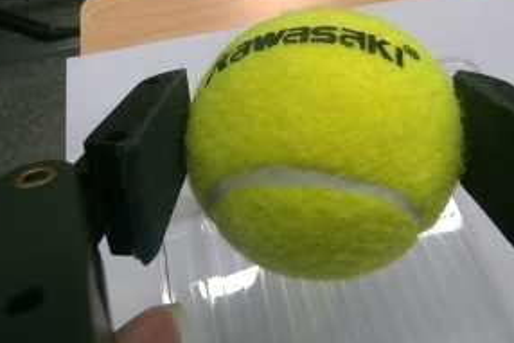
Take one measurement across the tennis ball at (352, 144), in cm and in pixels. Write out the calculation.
Physical size ≈ 6.7 cm
Edges: (187, 144), (460, 144)
Apparent size = 460 - 187 = 273 px
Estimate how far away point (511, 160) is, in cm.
8.6
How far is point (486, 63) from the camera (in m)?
0.29
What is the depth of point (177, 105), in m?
0.10
